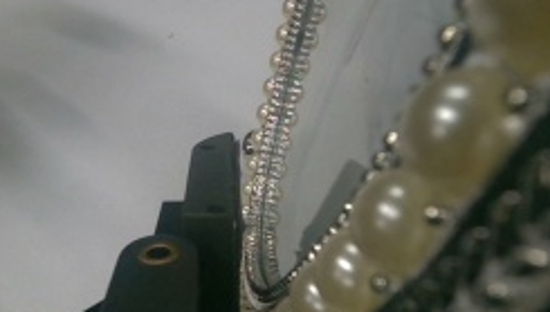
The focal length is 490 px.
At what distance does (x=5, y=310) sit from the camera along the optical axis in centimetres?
15.2

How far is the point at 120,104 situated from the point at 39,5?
11.7 cm

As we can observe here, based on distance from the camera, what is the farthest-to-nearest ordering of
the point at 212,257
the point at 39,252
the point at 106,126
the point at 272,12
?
the point at 272,12 → the point at 106,126 → the point at 39,252 → the point at 212,257

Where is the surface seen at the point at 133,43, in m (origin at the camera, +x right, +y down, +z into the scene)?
(-0.069, -0.055, 0.231)

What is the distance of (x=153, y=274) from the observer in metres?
0.065

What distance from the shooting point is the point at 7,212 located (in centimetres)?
17.8

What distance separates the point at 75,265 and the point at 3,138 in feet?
0.275

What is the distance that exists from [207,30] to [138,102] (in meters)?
0.051

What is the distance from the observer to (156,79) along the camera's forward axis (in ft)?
0.695

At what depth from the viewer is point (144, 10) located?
0.249 meters

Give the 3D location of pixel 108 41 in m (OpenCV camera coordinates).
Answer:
(-0.083, -0.057, 0.236)

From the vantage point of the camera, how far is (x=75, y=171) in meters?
0.186

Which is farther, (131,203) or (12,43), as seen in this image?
(12,43)

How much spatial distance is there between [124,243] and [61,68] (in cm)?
11.3

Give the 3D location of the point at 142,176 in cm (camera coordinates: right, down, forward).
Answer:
(-4.9, 0.7, 17.8)

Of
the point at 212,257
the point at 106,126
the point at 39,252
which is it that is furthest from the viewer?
the point at 106,126

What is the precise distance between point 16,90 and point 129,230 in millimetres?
111

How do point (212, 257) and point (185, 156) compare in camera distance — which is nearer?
point (212, 257)

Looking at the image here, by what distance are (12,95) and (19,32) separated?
2.15 inches

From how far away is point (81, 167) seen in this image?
0.611ft

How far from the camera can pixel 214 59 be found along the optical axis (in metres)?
0.213

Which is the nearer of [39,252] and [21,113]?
[39,252]

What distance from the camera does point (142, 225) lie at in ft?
0.538
